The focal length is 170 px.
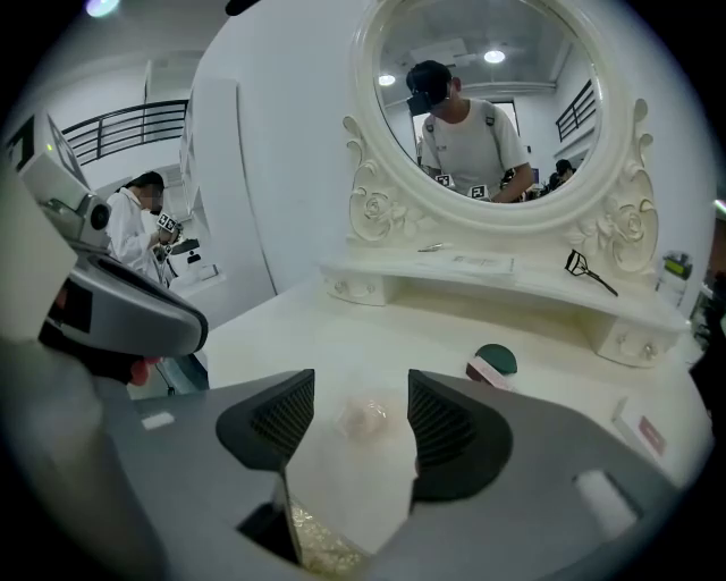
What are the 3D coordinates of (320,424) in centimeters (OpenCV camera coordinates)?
(-4.1, 14.4, 14.7)

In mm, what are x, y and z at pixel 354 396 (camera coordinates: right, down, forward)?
(-6, 125, 175)

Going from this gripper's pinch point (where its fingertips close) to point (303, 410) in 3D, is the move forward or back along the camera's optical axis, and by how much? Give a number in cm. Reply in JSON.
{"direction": "back", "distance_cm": 3.0}

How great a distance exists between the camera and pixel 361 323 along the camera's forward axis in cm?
30.0

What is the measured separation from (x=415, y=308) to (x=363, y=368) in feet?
0.536

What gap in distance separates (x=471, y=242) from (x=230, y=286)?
41.18 inches

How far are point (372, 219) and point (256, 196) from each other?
0.733 meters

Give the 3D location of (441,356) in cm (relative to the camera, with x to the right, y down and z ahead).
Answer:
(11.0, 9.5, 20.8)

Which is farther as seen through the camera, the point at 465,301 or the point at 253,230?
the point at 253,230

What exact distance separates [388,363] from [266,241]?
90.3 cm

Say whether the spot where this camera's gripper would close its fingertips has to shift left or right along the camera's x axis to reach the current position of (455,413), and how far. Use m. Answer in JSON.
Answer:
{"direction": "right", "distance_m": 0.047}

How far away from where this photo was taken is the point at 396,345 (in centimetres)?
24.2

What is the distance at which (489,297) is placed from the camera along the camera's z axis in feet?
0.968

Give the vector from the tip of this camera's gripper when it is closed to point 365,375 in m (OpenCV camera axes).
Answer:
(0.015, 0.059, 0.095)

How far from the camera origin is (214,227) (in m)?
0.683

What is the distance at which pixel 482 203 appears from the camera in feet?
0.784

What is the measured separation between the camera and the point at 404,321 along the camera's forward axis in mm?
290

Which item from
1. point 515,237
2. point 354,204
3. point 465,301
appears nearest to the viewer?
point 515,237

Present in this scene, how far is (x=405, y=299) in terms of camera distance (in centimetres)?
35.4

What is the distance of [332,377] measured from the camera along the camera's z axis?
20.4 cm

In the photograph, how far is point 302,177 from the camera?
52.1cm

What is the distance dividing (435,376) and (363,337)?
18.9 centimetres

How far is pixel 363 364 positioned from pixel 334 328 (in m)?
0.099

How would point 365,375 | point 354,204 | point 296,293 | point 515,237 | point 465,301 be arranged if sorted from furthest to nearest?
point 296,293, point 354,204, point 465,301, point 515,237, point 365,375

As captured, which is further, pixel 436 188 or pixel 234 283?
pixel 234 283

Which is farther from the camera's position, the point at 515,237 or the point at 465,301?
the point at 465,301

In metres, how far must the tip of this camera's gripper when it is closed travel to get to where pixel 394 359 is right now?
0.133
